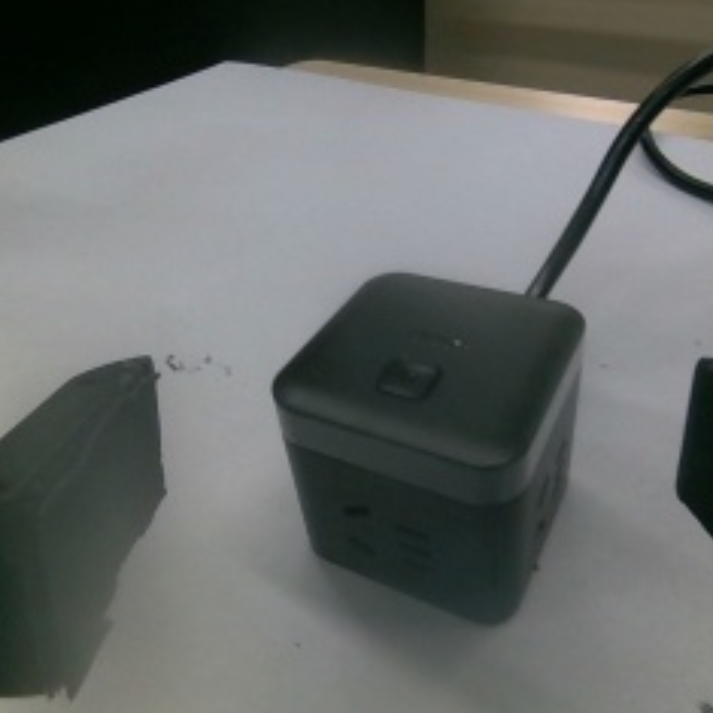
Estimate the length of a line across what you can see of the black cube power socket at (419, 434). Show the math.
Physical size ≈ 7.7 cm
Edges: (391, 583), (449, 282)
Apparent size = √((449 − 391)² + (583 − 282)²) = 307 px
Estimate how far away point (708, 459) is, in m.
0.09
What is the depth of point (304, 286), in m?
0.29
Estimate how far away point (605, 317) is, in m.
0.25
